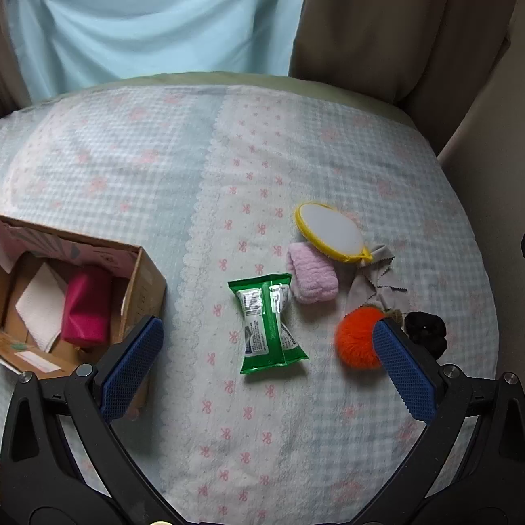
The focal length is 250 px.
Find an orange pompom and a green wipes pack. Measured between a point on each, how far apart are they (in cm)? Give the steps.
Orange pompom: at (353, 338), depth ≈ 25.0 cm
Green wipes pack: at (269, 345), depth ≈ 25.0 cm
Offset in the image plane ≈ 9.1 cm
Depth offset = 25.0 - 25.0 = 0.0 cm
Distance = √(offset in the image plane² + depth offset²) = √(9.1² + 0.0²) = 9.1 cm
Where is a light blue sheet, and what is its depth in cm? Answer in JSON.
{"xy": [187, 40], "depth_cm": 61.7}
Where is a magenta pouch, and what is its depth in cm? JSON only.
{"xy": [88, 298], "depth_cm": 23.3}
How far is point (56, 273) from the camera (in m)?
0.270
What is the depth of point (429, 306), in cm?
32.0
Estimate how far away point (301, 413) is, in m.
0.245
